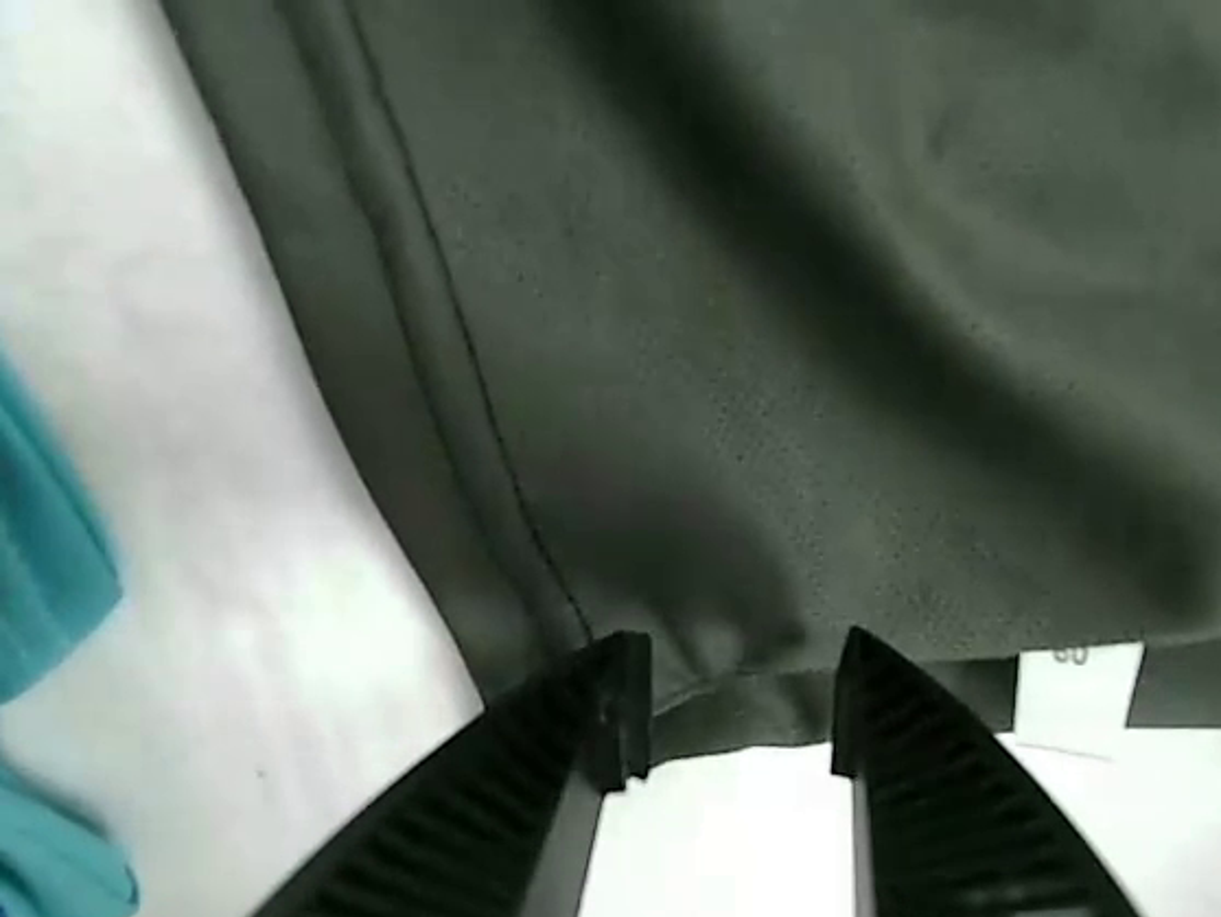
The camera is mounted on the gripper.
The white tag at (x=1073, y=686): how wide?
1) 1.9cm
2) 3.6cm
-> 1) 1.9cm
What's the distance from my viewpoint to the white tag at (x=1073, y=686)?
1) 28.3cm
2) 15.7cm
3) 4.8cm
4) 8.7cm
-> 2) 15.7cm
